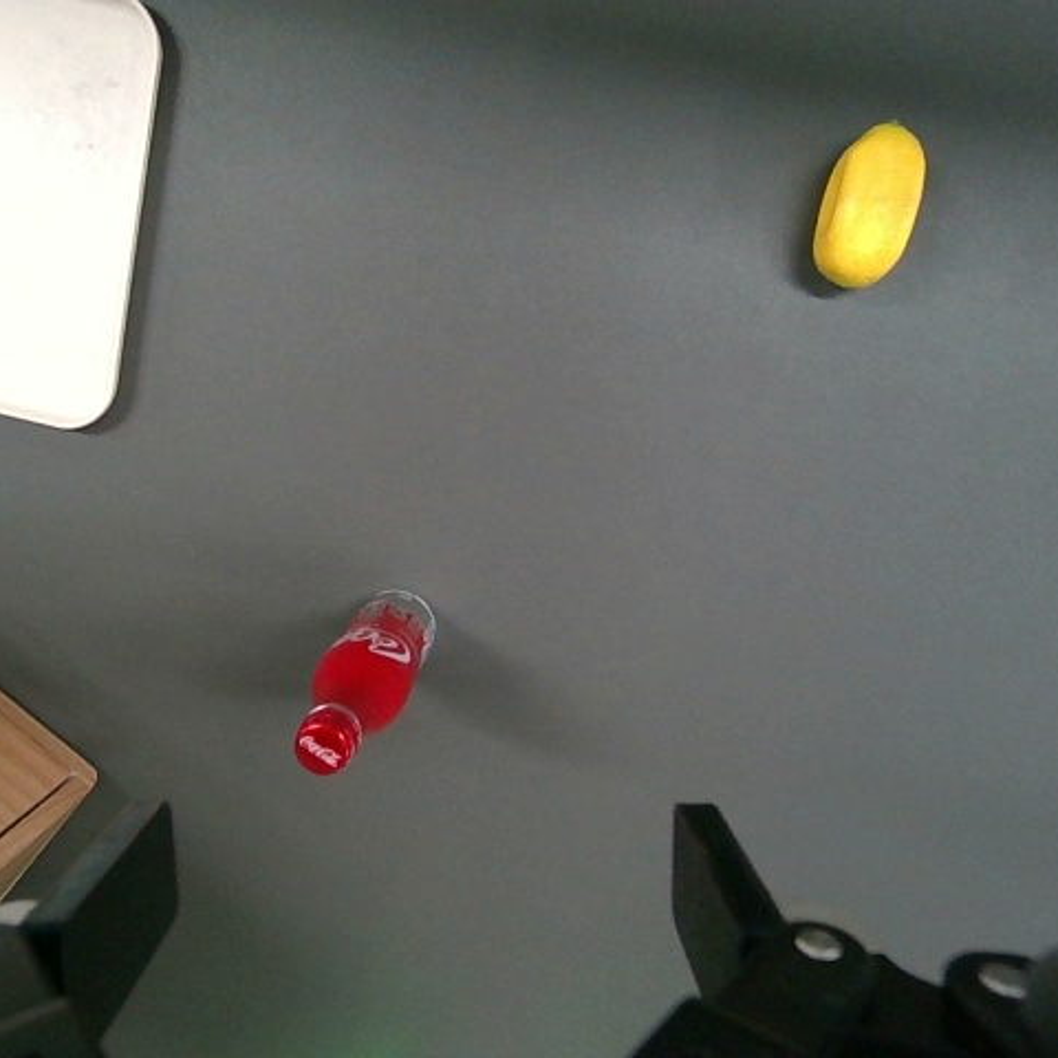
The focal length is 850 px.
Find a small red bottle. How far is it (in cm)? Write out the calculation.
Position in the image: (364, 677)
Endpoints: (321, 659), (402, 705)
Apparent size = sqrt((402 - 321)^2 + (705 - 659)^2) = 93 px
Physical size ≈ 5.0 cm
Depth = focal length * physical size / apparent size = 850 * 5.0 / 93 = 45.7 cm
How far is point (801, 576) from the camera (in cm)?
54.6
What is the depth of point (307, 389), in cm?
54.9
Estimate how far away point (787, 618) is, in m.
0.552
